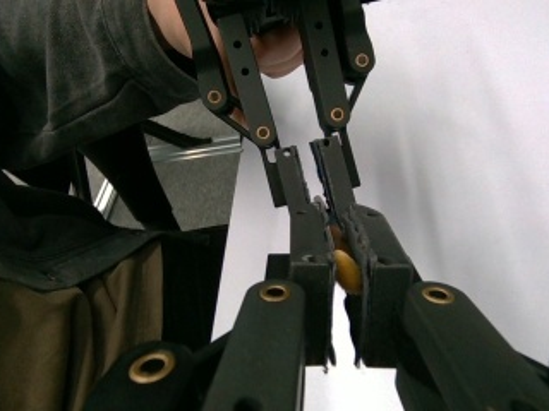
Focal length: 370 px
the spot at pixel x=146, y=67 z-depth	25.9 cm
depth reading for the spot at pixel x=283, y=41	17.8 cm
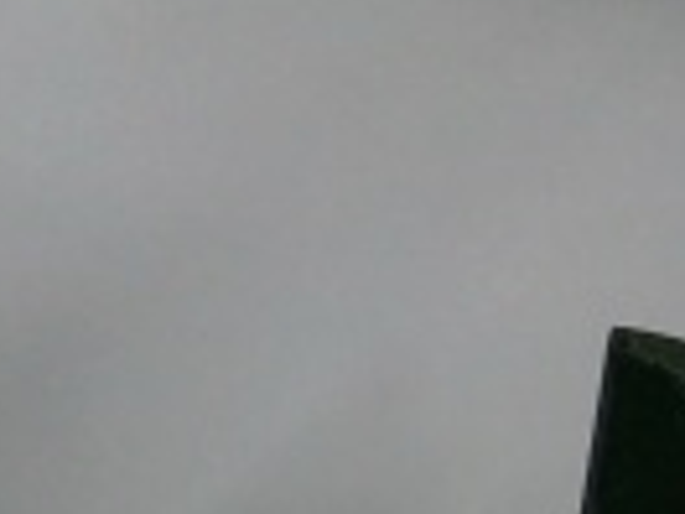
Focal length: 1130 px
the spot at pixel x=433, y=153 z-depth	22.7 cm
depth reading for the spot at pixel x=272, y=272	19.9 cm
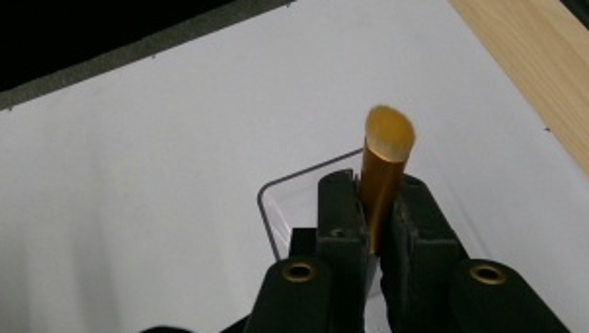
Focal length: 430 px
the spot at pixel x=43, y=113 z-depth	36.4 cm
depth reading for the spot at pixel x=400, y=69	33.3 cm
